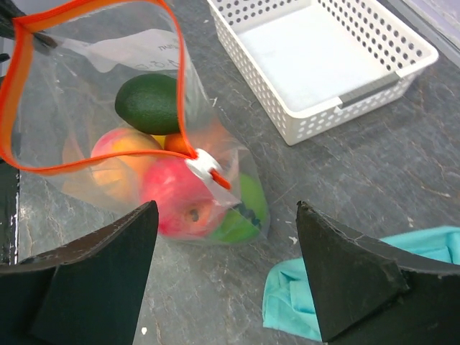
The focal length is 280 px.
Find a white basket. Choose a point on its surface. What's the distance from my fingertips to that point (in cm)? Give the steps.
Where the fingertips would meet: pixel (226, 205), depth: about 14.9 cm
White basket: pixel (321, 62), depth: about 46.0 cm
Ahead = object depth - fingertip depth = 46.0 - 14.9 = 31.1 cm
Right of the fingertips: about 15.3 cm
Down from the fingertips: about -19.9 cm
Total distance = sqrt(ahead^2 + right^2 + down^2) = sqrt(31.1^2 + 15.3^2 + (-19.9)^2) = 40.0 cm
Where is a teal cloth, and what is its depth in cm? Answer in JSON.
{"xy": [288, 308], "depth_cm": 29.5}
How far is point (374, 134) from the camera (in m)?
0.396
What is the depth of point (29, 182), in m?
0.424
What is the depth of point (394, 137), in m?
0.390
